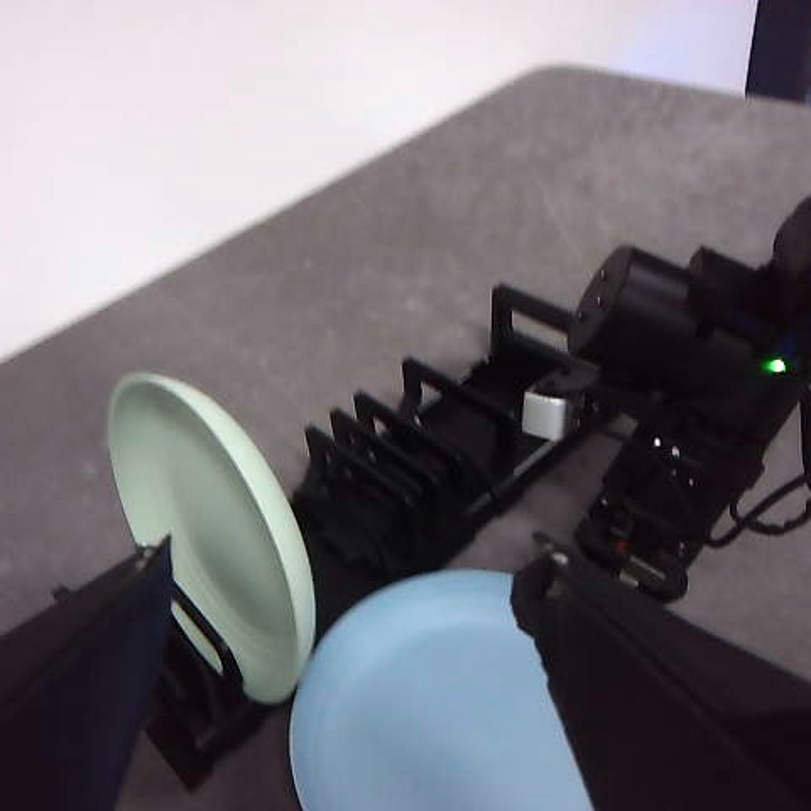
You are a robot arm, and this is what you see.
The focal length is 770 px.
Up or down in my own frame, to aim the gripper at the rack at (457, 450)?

down

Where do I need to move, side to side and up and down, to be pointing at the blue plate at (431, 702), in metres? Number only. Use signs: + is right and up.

[0.048, -0.256]

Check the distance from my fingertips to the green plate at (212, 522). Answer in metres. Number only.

0.357

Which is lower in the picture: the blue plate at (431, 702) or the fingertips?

the blue plate at (431, 702)

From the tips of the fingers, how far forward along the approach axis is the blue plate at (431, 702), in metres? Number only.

0.256

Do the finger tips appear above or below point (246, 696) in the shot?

above

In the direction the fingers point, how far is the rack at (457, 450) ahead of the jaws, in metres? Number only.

0.340

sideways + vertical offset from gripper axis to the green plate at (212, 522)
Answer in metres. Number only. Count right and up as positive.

[-0.086, -0.163]

